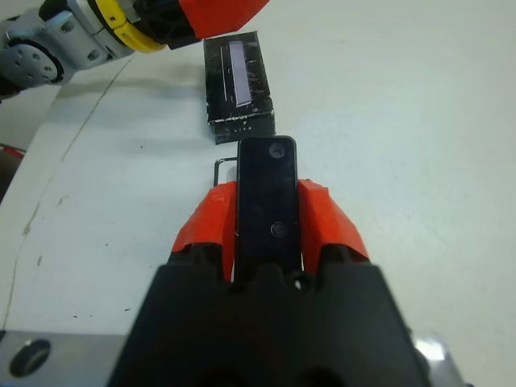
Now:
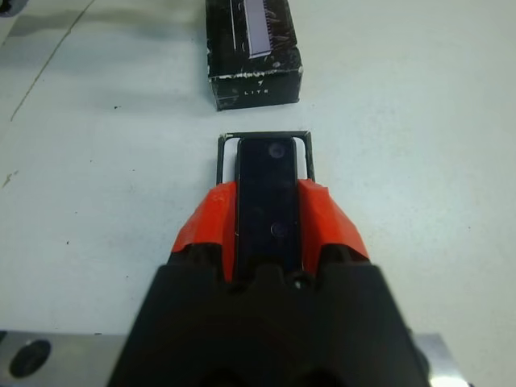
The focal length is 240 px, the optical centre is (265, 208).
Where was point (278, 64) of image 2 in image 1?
[256, 109]
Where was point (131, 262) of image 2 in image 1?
[150, 258]
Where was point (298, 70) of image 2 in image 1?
[271, 112]
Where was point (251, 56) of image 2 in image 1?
[237, 105]
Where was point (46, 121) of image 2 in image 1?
[88, 160]
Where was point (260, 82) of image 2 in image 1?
[244, 122]
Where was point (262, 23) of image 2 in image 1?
[245, 82]
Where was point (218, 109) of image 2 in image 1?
[217, 143]
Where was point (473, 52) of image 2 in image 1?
[416, 86]
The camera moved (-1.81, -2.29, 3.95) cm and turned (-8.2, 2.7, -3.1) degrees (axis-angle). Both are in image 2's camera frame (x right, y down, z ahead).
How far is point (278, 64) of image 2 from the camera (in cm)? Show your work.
Same point in image 1: (256, 109)
Lens distortion: small
Without the rotation = (256, 109) rotated by (8.2, -2.7, 3.1) degrees = (250, 65)
Disparity in x = 250 − 278 = -28 px
Pixels from centre = 250 − 265 = -15 px
Depth = (focal length × move right − pixels from centre × move ahead) ÷ disparity = (240 × (-1.81) − (-15) × 3.95) ÷ (-28) = (-434.4 − (-59.25)) ÷ (-28) = -375.15 ÷ (-28) = 13.4 cm
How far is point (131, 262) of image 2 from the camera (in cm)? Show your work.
Same point in image 1: (150, 258)
Lens distortion: small
Without the rotation = (150, 258) rotated by (8.2, -2.7, 3.1) degrees = (136, 217)
Disparity in y = 217 − 262 = -45 px
Pixels from centre = 217 − 208 = 9 px
Depth = (focal length × move down − pixels from centre × move ahead) ÷ disparity = (240 × (-2.29) − 9 × 3.95) ÷ (-45) = (-549.6 − 35.55) ÷ (-45) = -585.15 ÷ (-45) = 13.0 cm
